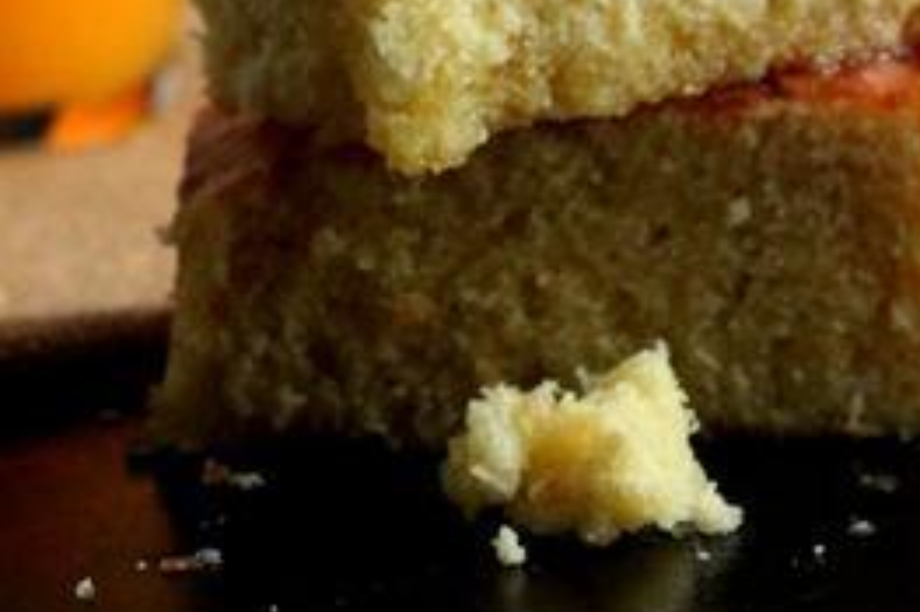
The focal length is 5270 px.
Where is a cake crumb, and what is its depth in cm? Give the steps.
Position in the image: (589, 456)
Opposite edges: (449, 449), (701, 466)
Apparent size = sqrt((701 - 449)**2 + (466 - 449)**2) = 253 px
Real size ~ 2.2 cm
Distance from the camera = focal length * real size / apparent size = 5270 * 2.2 / 253 = 45.8 cm
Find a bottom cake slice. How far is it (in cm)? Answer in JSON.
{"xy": [617, 260], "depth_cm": 47.5}
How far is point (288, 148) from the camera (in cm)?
47.7
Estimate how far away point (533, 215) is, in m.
0.474
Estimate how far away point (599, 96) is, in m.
0.464
